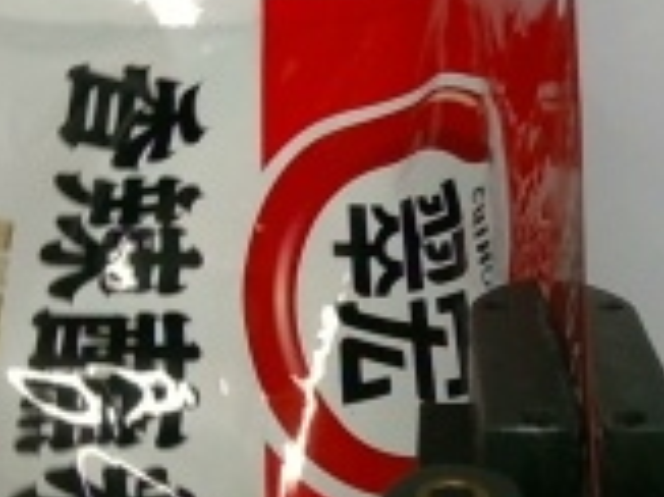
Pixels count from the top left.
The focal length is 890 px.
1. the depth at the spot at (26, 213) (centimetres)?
16.3 centimetres
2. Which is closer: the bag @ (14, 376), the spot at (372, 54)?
the bag @ (14, 376)
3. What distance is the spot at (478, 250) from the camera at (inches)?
6.3 inches
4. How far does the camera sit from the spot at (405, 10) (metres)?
0.197 metres
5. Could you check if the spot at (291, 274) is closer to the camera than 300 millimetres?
yes
